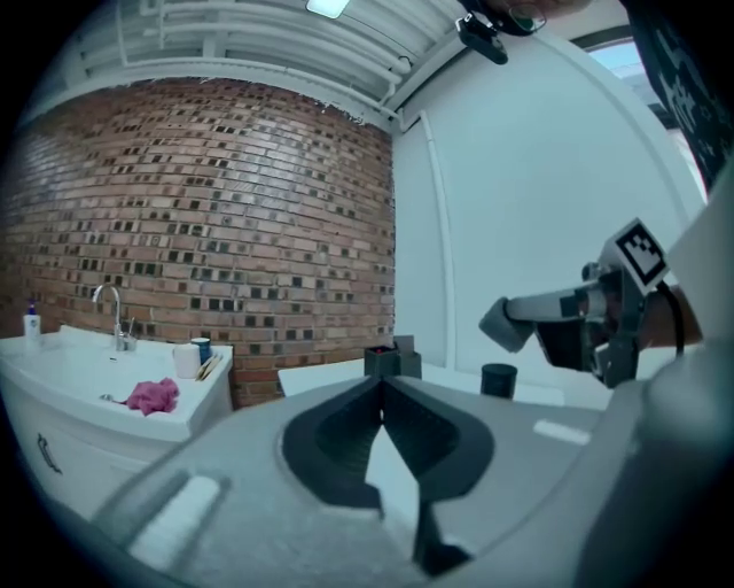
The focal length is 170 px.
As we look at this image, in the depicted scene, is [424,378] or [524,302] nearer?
[524,302]

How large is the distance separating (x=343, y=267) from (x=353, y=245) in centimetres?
13.9

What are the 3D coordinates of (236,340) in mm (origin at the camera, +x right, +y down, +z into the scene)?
(-558, 200, 583)

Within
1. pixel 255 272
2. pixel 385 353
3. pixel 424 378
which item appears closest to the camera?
pixel 385 353

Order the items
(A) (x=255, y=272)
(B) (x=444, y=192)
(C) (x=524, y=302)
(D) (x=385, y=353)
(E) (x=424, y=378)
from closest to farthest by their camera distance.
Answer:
(C) (x=524, y=302) < (D) (x=385, y=353) < (E) (x=424, y=378) < (A) (x=255, y=272) < (B) (x=444, y=192)

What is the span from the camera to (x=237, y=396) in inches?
21.73

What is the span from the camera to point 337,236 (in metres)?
0.862

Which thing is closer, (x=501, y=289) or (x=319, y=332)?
(x=501, y=289)

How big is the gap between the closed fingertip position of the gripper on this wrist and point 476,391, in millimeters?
522

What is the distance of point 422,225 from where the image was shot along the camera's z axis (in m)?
0.884

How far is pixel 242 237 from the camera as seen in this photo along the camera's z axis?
614 mm

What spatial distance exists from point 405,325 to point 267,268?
74.3cm

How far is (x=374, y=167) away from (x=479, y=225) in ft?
2.697

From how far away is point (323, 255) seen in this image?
81.5cm

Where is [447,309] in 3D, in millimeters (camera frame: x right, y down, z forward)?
(313, 76, 697)

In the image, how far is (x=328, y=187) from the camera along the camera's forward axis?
84.3cm

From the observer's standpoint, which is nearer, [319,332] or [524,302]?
[524,302]

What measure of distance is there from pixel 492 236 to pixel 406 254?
479 millimetres

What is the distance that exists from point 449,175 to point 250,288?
107.3 cm

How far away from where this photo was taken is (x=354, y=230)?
919mm

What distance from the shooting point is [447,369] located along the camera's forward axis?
0.656 m

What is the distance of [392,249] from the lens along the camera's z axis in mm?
1056

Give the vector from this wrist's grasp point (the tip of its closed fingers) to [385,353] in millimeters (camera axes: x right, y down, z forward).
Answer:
(30, 142, 419)

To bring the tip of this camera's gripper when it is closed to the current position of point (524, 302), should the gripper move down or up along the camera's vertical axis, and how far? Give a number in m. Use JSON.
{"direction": "up", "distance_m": 0.042}

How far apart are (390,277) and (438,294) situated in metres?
0.340

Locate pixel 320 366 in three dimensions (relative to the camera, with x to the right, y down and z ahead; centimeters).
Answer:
(-22.3, 31.7, 67.4)

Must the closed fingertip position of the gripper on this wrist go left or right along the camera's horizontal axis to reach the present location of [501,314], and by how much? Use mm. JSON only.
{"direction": "right", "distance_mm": 136}
